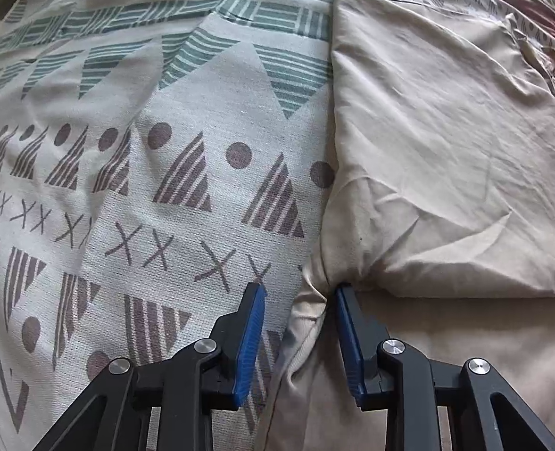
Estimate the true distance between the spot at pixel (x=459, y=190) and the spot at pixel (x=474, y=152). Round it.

Roughly 5 cm.

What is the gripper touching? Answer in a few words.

Plain beige fabric

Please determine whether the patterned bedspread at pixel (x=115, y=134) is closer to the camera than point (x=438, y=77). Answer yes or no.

Yes.

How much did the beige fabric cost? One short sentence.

I can't tell its price from the photo.

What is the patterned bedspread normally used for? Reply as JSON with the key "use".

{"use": "covering a bed"}

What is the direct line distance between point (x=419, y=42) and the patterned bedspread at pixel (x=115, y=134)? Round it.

The distance is about 26 cm.

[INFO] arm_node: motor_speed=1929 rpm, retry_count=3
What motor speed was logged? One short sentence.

The logged motor speed was 1929 rpm.

